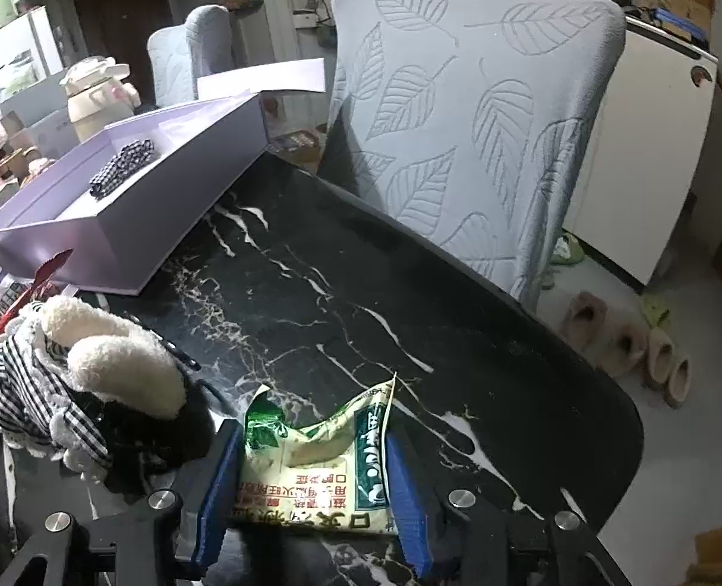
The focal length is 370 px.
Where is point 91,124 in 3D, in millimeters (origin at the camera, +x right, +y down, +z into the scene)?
(-381, -266, 391)

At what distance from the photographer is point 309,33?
65.52 inches

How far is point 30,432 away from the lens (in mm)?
100

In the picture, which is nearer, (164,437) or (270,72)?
(164,437)

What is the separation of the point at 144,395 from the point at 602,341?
1287mm

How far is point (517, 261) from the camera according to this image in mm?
397

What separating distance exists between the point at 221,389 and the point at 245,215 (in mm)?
139

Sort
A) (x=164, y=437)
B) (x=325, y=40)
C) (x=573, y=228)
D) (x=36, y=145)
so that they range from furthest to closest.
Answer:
(x=325, y=40) > (x=573, y=228) > (x=36, y=145) > (x=164, y=437)

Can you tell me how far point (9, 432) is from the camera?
0.312 feet

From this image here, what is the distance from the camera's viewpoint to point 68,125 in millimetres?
497

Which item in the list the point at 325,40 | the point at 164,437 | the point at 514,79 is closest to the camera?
the point at 164,437

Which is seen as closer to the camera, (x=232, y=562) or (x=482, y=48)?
(x=232, y=562)

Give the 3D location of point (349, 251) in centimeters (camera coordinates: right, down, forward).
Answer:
(-0.7, -2.4, 20.7)

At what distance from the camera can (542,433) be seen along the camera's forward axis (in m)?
0.124

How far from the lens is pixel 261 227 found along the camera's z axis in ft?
0.758

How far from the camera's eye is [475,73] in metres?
0.378

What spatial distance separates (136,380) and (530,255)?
39.9 cm

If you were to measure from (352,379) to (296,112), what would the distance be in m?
2.169

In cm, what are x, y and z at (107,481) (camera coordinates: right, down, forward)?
(-10.3, 7.6, 10.9)

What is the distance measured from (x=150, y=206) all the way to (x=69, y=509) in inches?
6.81

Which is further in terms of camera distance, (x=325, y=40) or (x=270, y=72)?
(x=325, y=40)

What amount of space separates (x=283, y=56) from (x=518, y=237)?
190.0 cm

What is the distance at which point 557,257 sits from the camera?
1301 mm
